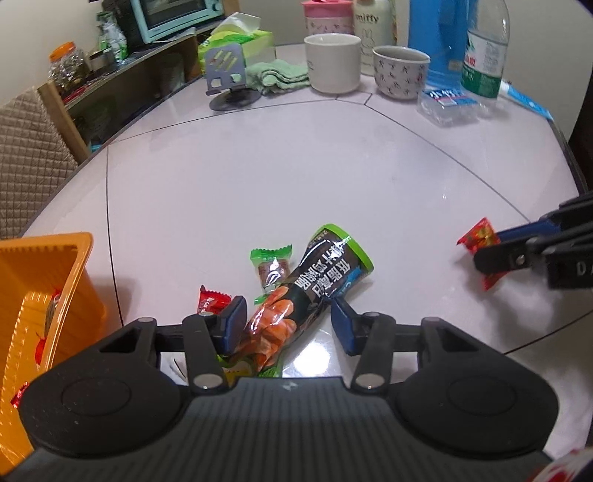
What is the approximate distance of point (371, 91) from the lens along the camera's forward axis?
380 millimetres

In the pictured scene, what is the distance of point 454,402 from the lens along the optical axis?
4.5 centimetres

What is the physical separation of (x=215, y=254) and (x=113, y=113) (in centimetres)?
123.2

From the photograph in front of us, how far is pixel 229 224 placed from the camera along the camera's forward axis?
0.794 feet

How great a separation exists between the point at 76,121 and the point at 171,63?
1.599 ft

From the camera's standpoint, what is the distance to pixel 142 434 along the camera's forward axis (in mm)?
38

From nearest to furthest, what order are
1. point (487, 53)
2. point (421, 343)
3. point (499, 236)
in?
point (421, 343) < point (499, 236) < point (487, 53)

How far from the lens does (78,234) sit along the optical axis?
164 mm

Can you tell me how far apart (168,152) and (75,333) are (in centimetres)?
26.2

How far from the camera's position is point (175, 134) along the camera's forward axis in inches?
14.41

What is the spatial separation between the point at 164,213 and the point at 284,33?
1.140 metres

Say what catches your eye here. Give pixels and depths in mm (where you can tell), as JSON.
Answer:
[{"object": "white mug", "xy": [333, 61], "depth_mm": 328}, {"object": "orange basket", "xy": [48, 281]}, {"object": "water bottle", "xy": [486, 48]}, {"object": "small red candy", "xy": [211, 302], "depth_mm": 175}, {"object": "small green candy", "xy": [272, 268], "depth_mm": 189}, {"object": "green cloth", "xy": [278, 74], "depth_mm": 381}]

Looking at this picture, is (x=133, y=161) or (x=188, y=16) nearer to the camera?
(x=133, y=161)

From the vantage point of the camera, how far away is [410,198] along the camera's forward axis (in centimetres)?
23.6

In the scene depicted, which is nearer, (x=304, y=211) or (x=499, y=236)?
(x=499, y=236)

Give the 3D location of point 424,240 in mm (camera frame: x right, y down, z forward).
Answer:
(110, 5, 208)

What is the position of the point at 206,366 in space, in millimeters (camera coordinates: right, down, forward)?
(-22, 36, 66)

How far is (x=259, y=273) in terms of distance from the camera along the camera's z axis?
192 millimetres
